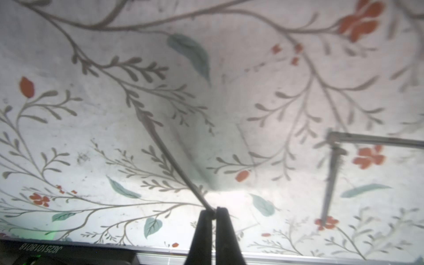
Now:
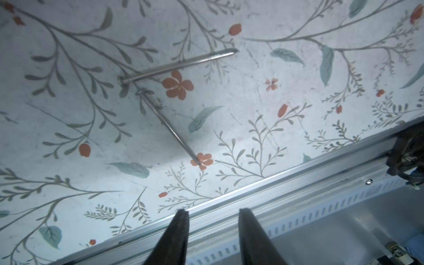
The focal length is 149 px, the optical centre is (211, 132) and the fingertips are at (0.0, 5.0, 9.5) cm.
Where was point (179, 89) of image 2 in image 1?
[367, 159]
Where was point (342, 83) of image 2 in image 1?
out of view
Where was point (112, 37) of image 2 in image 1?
[356, 99]
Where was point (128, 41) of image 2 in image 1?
[366, 106]
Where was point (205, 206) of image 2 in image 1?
[287, 258]
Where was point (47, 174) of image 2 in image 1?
[195, 181]
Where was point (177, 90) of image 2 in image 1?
[365, 160]
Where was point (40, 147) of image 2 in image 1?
[211, 160]
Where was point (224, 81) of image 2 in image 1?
[414, 169]
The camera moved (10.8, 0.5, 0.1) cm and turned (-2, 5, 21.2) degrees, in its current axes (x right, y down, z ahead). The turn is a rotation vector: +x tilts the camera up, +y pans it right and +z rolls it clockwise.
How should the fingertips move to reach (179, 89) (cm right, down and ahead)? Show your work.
In image 1: (367, 159)
Lens distortion: small
Corrected for the turn = (367, 159) rotated by (2, -5, -21.2) degrees = (341, 101)
Shift in x = 341 - 179 = 162 px
Pixels from centre = 341 - 211 = 130 px
Depth = (focal length * move right - pixels from centre * move ahead) / shift = (149 * 10.8 - 130 * 0.1) / 162 = (1609.2 - 13) / 162 = 1596.2 / 162 = 9.9 cm
Right of the camera ~ -2.2 cm
Down from the camera ~ -2.7 cm
From the fingertips = (right, down, depth) - fingertips = (-2.2, -2.7, 9.9) - (0.0, 5.0, 9.5) = (-2.2, -7.7, 0.4) cm
Between the fingers? no
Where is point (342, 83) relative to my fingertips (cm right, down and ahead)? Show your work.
In image 1: out of view, so can't triangulate
Estimated depth ~ 12.5 cm
Right of the camera ~ 11.0 cm
Down from the camera ~ -3.9 cm
From the fingertips = (right, down, depth) - fingertips = (11.0, -3.9, 12.5) - (0.0, 5.0, 9.5) = (11.0, -8.9, 3.0) cm
Between the fingers? no
